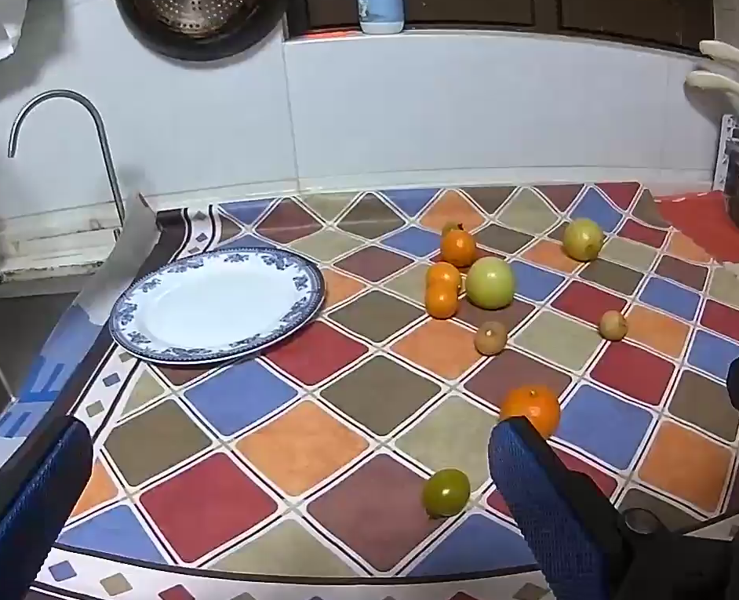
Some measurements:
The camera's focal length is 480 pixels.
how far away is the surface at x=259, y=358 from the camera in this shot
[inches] Estimated at 15.3 inches.
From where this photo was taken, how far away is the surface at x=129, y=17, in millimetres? 451 millimetres from the camera.
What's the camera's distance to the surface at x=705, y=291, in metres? 0.450 metres, roughly.
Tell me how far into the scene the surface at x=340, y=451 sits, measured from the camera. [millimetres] Roughly 302 millimetres from the viewpoint.
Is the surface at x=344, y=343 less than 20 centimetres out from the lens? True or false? False
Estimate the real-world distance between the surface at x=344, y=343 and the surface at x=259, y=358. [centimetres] It comes to 7.2 centimetres.
